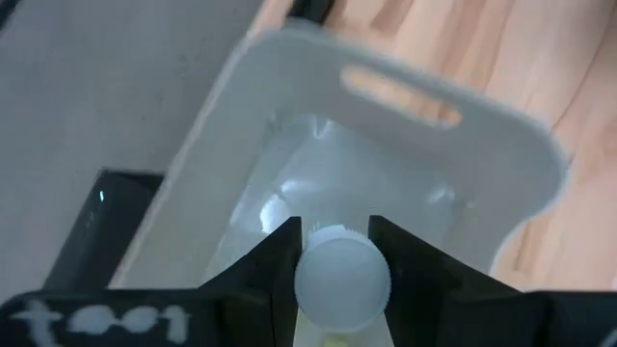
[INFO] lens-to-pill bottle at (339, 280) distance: 8.0 cm
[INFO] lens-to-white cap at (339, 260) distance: 8.0 cm
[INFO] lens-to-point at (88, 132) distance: 106.1 cm
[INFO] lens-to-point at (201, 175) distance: 13.7 cm
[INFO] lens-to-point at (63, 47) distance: 111.6 cm
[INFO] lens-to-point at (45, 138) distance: 106.7 cm
